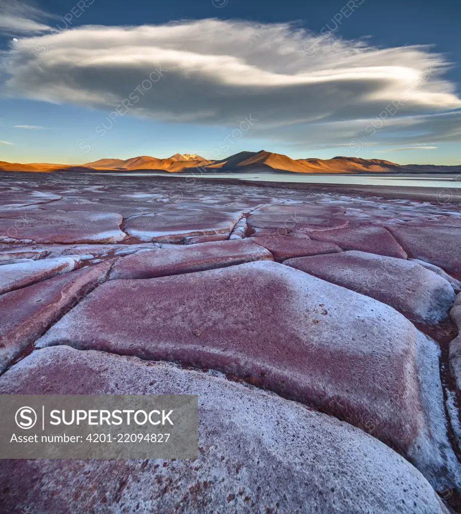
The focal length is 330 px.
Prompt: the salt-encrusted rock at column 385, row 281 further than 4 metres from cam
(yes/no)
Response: No

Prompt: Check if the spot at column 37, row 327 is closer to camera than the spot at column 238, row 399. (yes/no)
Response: No

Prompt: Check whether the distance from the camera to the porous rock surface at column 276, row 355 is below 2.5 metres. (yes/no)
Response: Yes

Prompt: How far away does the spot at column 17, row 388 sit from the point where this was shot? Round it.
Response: 1.5 metres

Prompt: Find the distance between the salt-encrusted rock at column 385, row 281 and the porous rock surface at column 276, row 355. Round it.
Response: 1.4 metres

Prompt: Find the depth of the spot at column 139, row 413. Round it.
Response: 1.5 metres

